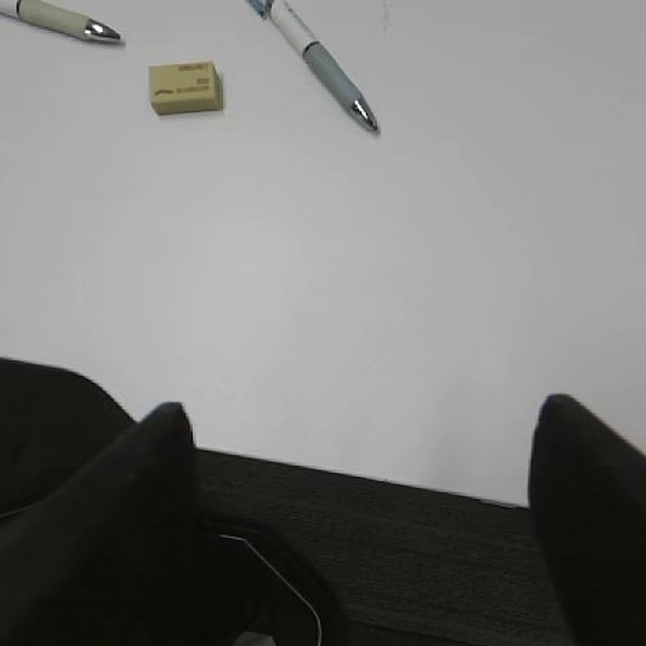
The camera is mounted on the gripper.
Prompt: Where should a robot be, right or left of the eraser located at 190,86, to pull it away from the side edge of the picture it's nearest?
Response: Right.

Prompt: Which word wrongly describes where the eraser located at 190,86 is relative to the pen located at 334,75, left or right?
Response: Right.

